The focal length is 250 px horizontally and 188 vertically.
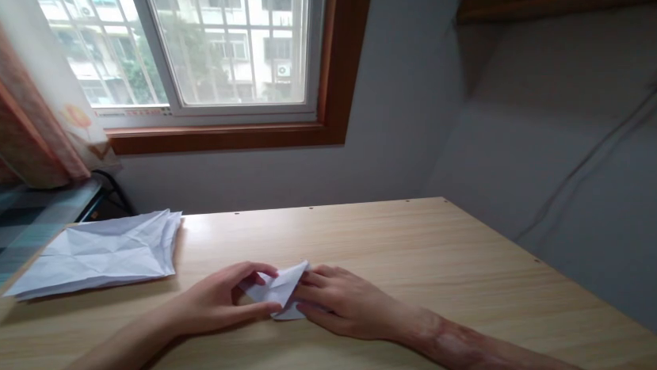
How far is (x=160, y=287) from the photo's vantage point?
1.120 ft

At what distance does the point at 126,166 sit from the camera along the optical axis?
3.138 ft

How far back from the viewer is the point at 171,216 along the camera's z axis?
472 mm

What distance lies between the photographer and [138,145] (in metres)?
0.96

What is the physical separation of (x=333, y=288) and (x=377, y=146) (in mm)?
1019

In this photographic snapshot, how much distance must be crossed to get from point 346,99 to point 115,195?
1.08m

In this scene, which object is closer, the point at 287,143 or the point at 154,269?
the point at 154,269

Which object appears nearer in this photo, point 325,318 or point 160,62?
point 325,318

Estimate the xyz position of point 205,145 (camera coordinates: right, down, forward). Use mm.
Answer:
(-511, -215, 1034)

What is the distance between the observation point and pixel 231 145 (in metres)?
1.07

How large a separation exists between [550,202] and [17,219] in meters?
1.66

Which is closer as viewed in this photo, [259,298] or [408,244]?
[259,298]

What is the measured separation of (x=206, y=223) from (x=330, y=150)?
2.616ft

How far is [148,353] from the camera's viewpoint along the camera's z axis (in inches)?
8.37

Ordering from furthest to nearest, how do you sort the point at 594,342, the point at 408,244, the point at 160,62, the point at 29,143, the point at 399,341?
the point at 160,62
the point at 29,143
the point at 408,244
the point at 594,342
the point at 399,341

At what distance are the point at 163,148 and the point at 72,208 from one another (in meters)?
0.43

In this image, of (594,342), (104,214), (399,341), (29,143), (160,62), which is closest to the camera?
(399,341)

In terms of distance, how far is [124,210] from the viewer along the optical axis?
97.5cm

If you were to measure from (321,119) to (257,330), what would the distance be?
41.28 inches

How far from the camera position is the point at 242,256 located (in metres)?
0.43

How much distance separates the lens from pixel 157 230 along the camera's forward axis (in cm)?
43.7

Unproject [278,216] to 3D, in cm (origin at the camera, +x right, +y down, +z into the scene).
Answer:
(-11.7, 9.6, 56.8)

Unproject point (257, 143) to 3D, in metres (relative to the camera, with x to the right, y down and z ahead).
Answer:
(-0.302, -0.226, 1.088)
